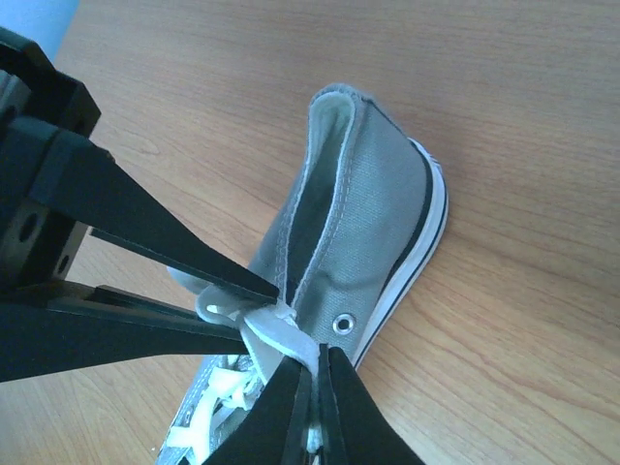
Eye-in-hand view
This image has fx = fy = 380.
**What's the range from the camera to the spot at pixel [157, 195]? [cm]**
30.4

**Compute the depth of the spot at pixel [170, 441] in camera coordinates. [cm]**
16.9

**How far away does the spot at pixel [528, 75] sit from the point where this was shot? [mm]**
170

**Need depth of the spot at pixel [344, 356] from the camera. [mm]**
85

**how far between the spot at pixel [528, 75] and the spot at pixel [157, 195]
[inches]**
10.3

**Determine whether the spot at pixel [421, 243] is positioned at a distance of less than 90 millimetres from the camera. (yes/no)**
No

